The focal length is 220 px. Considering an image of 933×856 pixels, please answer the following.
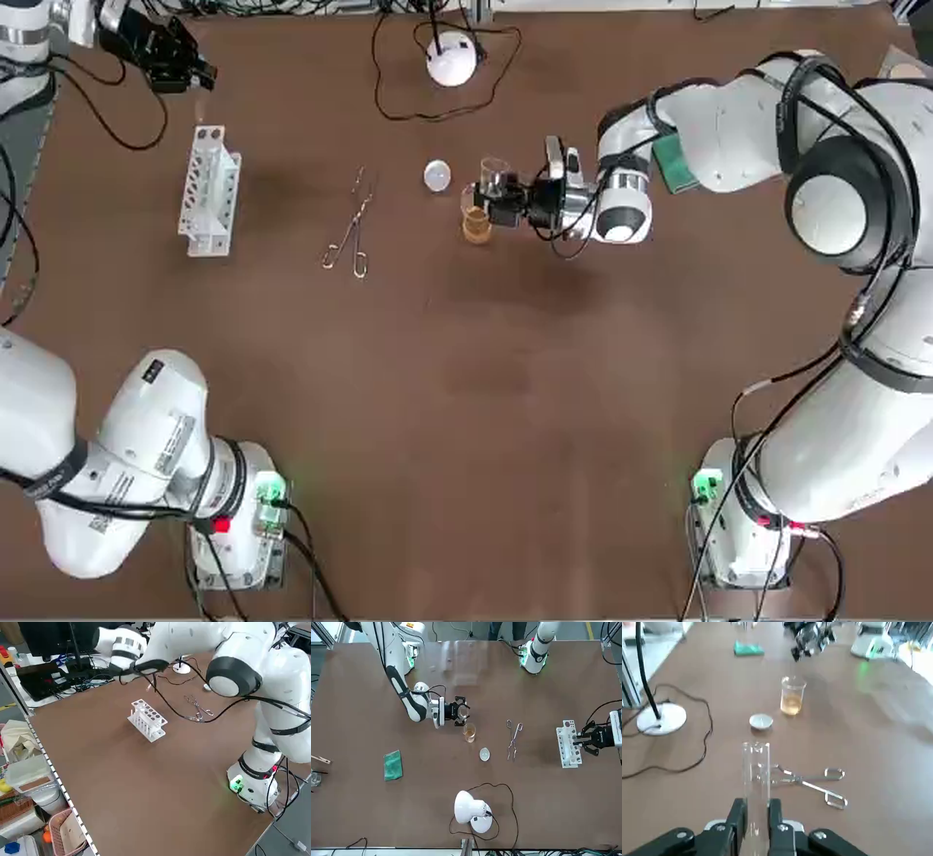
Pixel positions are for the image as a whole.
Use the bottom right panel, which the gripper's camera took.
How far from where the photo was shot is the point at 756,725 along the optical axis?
0.637 meters

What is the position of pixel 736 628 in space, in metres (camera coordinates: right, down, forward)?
(-0.260, -0.705, 1.399)

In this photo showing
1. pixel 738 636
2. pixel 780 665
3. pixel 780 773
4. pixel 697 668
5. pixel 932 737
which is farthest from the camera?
pixel 738 636

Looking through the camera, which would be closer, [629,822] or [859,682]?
[629,822]

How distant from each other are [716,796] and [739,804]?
14.37 inches

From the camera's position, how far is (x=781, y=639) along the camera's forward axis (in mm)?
1300

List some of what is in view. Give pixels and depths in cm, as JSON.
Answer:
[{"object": "test tube", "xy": [756, 770], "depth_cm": 13.9}]

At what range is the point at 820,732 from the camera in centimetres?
67.2

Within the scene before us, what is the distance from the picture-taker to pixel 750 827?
14.0 centimetres

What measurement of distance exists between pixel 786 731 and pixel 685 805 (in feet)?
1.124

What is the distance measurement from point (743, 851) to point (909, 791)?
0.512m

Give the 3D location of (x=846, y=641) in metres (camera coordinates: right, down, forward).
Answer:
(0.414, -0.592, 1.347)

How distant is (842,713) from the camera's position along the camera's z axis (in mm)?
759

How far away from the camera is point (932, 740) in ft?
2.234

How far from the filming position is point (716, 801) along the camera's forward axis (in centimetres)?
46.8

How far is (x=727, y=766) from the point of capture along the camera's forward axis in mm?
542

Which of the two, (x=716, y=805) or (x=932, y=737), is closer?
(x=716, y=805)

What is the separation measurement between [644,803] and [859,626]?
121.8cm
